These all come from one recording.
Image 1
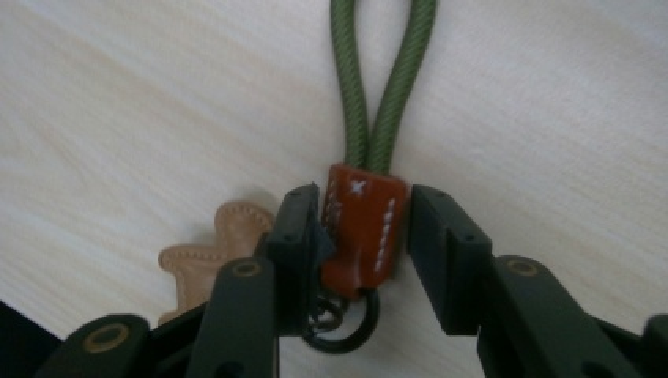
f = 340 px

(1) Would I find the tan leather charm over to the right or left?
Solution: left
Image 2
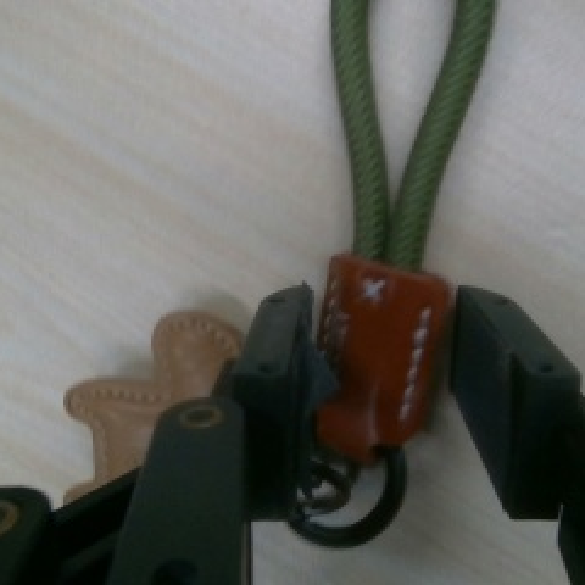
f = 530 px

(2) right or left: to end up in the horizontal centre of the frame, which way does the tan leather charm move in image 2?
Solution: right
